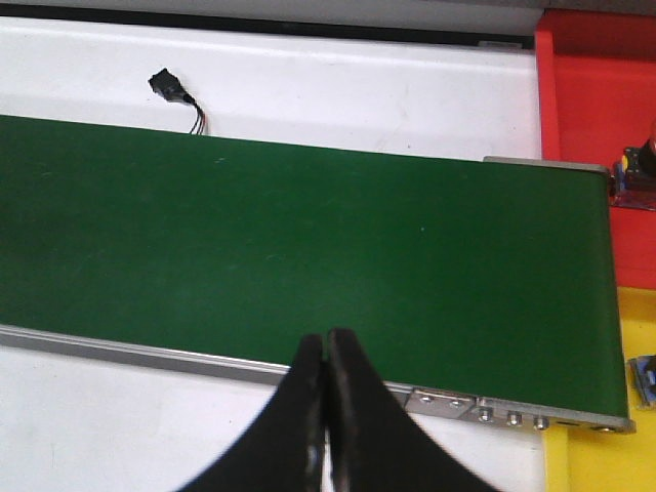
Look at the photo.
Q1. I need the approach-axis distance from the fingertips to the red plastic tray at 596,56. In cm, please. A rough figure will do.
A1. That'd be 38 centimetres.

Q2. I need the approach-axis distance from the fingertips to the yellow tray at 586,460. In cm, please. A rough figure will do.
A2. That'd be 15 centimetres.

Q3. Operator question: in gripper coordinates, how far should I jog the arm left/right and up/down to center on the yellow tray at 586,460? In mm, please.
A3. The alignment correction needed for the yellow tray at 586,460 in the gripper's own frame is 157 millimetres right and 169 millimetres down.

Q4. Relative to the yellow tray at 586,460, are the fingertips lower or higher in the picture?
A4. The fingertips are higher in the picture.

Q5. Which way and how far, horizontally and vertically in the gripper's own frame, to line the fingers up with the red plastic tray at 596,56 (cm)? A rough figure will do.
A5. The alignment correction needed for the red plastic tray at 596,56 in the gripper's own frame is 23 centimetres right and 6 centimetres up.

